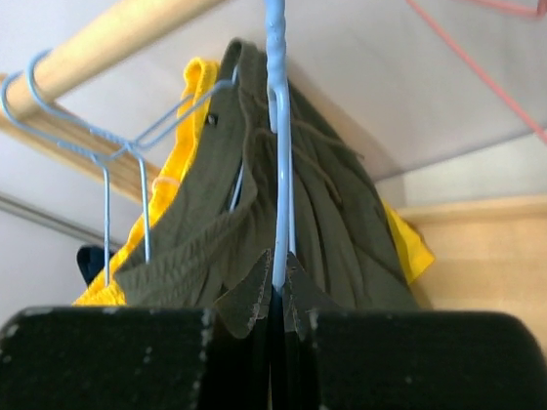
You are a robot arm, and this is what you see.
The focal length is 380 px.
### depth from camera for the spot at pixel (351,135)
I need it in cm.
61.8

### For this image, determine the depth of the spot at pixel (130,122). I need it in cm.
59.9

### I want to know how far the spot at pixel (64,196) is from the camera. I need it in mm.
841

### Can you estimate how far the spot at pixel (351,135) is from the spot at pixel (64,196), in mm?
639

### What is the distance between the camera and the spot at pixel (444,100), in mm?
543

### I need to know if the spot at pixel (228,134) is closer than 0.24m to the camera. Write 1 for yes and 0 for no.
0

